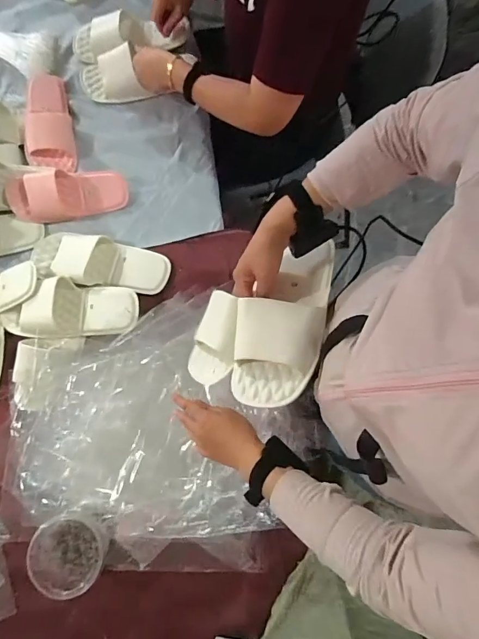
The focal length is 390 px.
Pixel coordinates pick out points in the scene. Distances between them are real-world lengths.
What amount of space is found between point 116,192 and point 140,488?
1.841ft

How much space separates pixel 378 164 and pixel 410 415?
29.4cm

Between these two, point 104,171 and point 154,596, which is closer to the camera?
point 154,596

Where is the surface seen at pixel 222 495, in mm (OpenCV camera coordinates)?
(-28, 283, 625)

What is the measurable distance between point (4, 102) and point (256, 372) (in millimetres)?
780

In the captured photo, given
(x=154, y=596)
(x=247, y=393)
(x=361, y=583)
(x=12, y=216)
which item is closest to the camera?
(x=361, y=583)

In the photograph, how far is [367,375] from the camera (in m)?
0.332

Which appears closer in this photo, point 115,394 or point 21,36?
point 115,394

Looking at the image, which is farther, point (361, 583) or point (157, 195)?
point (157, 195)

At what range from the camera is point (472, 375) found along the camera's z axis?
250mm

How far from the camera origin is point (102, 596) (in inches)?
24.70

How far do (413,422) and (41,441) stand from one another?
600 millimetres

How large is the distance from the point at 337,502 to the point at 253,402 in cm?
15.8

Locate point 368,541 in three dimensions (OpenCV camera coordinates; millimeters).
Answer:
(122, 210, 367)

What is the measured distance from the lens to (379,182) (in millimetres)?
457

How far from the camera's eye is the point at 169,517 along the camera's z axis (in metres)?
0.637

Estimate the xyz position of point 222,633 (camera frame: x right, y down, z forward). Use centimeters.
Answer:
(-2.7, 49.8, 61.6)

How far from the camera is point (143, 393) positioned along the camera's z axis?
67.5cm

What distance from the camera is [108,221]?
78.3 centimetres

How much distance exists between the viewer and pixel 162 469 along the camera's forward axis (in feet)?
2.119

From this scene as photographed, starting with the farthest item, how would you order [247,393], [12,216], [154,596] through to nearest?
[12,216], [154,596], [247,393]

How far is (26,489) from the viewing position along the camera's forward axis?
25.07 inches

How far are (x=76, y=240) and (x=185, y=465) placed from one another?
0.471 metres
